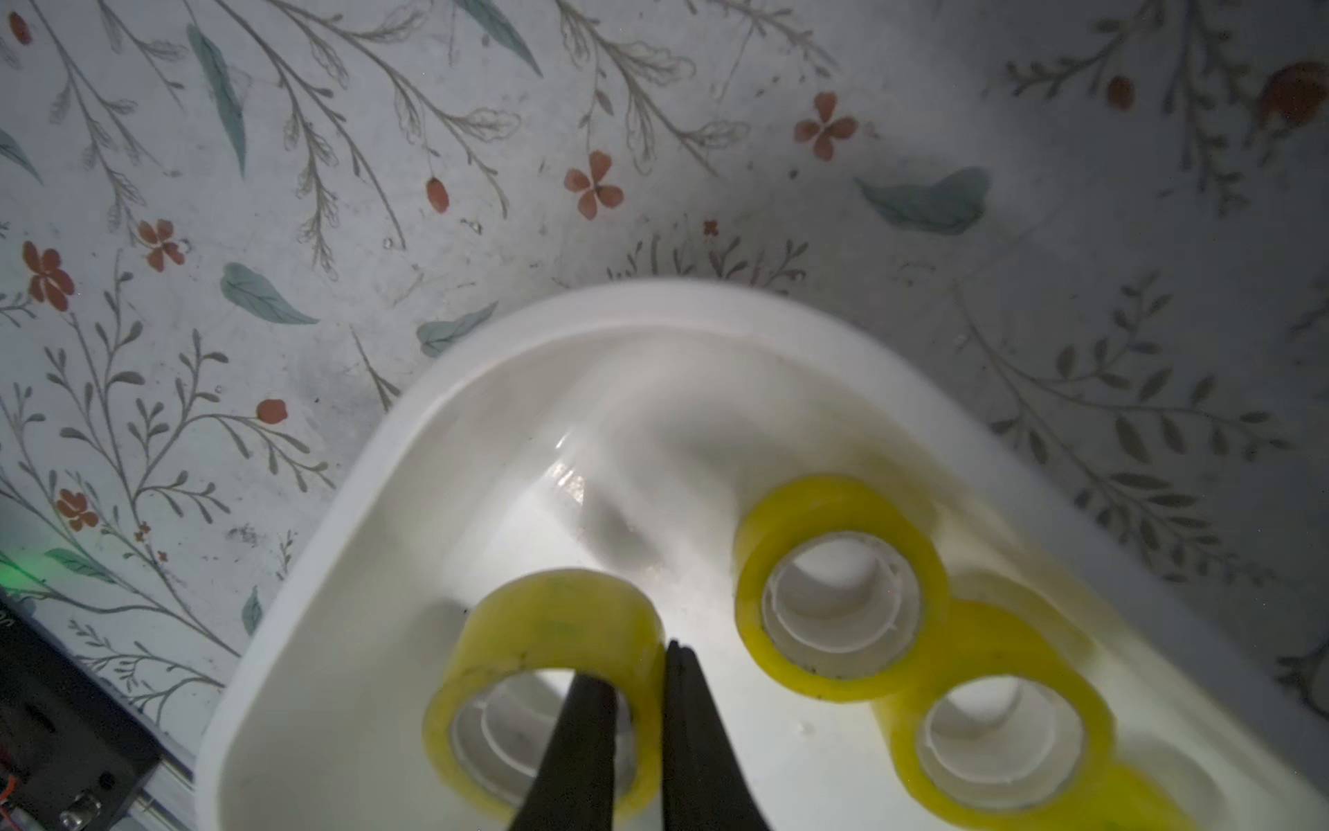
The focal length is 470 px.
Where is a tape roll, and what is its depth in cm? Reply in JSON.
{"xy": [842, 618], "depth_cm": 12.3}
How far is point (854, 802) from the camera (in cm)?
14.2
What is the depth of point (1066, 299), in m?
0.106
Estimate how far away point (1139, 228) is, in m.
0.101
